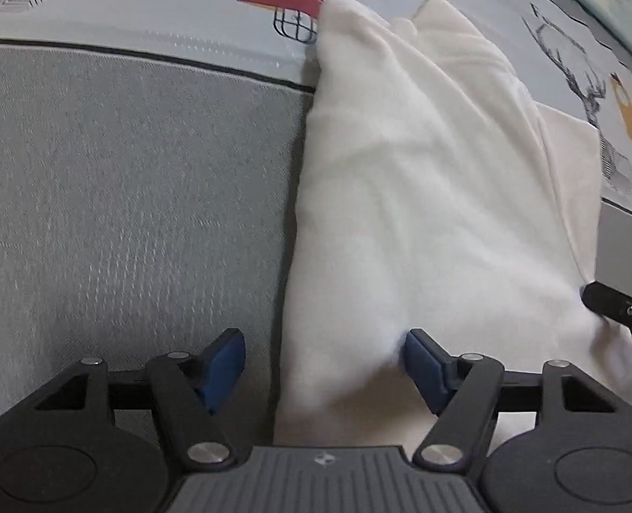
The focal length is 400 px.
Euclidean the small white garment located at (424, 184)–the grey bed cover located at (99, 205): 147 mm
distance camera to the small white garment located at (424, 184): 174 mm
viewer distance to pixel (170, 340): 161 mm
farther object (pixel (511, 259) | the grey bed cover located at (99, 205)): pixel (511, 259)
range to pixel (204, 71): 192 mm
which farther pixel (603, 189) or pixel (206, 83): pixel (603, 189)
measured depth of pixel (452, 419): 72 mm
